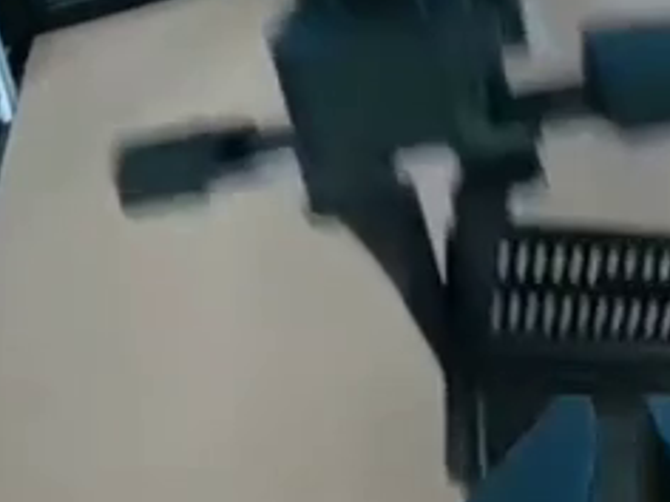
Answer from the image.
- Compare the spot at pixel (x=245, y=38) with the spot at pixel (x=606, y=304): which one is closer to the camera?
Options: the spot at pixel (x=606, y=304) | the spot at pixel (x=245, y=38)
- the spot at pixel (x=606, y=304)
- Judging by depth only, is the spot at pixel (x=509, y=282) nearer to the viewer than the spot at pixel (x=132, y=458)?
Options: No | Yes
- Yes
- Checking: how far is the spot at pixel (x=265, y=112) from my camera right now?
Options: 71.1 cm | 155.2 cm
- 71.1 cm
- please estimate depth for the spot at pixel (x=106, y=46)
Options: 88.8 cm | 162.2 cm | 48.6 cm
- 88.8 cm
